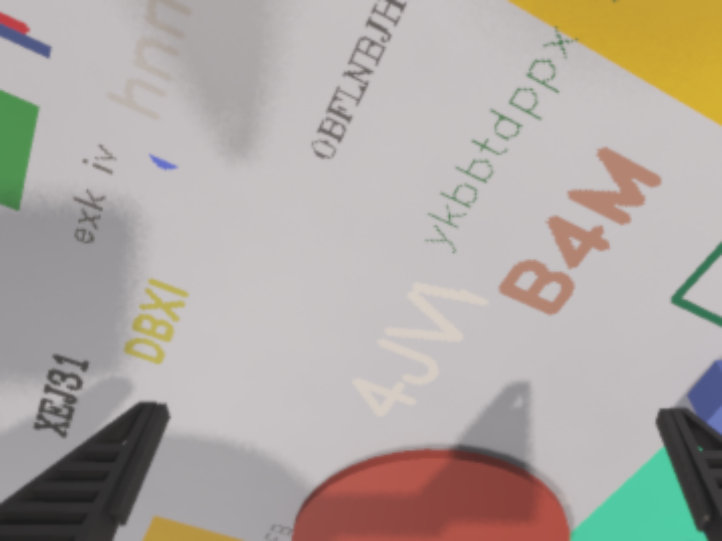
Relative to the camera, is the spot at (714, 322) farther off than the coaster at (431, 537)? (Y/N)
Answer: N
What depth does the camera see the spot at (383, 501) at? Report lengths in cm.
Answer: 22.0 cm
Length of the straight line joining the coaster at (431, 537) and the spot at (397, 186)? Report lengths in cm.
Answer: 13.7 cm
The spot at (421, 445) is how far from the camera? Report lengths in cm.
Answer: 21.0 cm
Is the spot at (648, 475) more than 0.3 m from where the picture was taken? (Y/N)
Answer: N
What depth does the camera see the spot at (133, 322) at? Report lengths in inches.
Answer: 7.4 in
